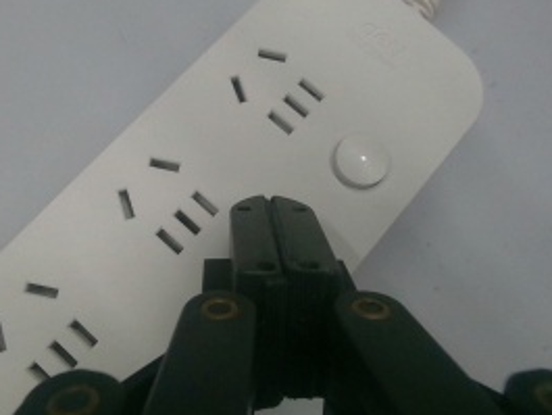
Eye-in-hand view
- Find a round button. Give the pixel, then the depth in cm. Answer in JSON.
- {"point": [361, 159], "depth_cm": 12}
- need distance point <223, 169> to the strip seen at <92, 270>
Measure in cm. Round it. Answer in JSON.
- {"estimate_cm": 4}
